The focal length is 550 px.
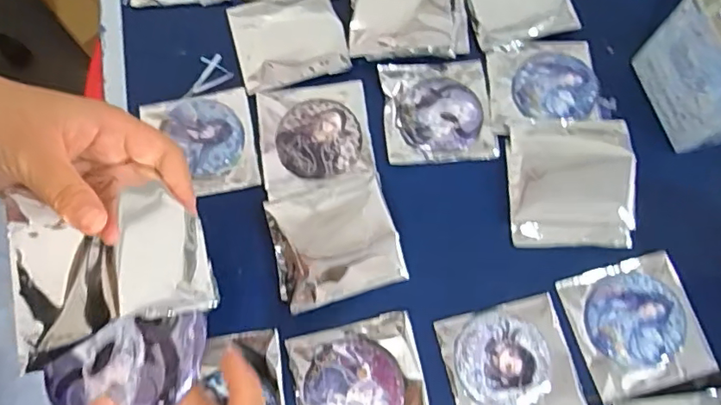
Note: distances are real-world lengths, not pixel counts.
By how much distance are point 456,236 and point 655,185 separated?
0.181 meters

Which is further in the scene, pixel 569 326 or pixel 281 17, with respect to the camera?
pixel 281 17

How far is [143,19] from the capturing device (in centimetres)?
51.7

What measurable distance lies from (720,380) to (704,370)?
0.052 ft

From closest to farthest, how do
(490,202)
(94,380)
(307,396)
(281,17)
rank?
(94,380), (307,396), (490,202), (281,17)

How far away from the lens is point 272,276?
44.0 cm

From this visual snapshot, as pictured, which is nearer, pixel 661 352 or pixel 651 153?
pixel 661 352

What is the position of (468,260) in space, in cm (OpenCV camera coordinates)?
(8.9, 4.8, 44.8)

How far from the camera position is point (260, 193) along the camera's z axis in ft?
1.507

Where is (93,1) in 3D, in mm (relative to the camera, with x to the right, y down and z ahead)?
(-607, -458, 1242)

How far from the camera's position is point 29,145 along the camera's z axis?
255mm

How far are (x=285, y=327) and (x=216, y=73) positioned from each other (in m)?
0.239

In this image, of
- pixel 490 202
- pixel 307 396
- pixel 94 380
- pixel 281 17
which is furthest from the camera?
pixel 281 17

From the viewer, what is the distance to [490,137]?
0.481 m

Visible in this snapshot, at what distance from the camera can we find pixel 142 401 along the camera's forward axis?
22.5cm

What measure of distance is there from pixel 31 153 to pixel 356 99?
0.932 feet

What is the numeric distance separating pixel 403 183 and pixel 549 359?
181 millimetres

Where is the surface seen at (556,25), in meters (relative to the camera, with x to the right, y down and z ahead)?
(0.185, -0.167, 0.514)

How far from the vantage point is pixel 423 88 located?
49.4cm

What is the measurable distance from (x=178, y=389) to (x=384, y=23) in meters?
0.375

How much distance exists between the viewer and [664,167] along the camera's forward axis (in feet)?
1.575

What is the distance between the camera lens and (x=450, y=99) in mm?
489

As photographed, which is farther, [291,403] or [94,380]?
[291,403]
